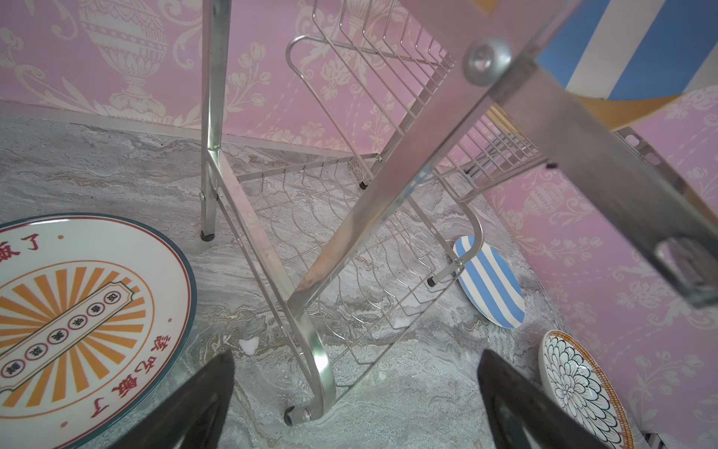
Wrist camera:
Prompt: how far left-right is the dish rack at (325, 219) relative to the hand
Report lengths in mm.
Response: Maybe 54 mm left.

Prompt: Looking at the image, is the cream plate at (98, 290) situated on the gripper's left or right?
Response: The answer is left.

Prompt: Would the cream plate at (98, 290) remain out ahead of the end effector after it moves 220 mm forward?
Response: No.

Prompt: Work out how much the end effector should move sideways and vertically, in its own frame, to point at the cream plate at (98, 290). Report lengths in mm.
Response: You'd move 256 mm left and 83 mm down.

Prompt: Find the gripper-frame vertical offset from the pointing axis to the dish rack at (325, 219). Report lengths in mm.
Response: You'd move 111 mm down.

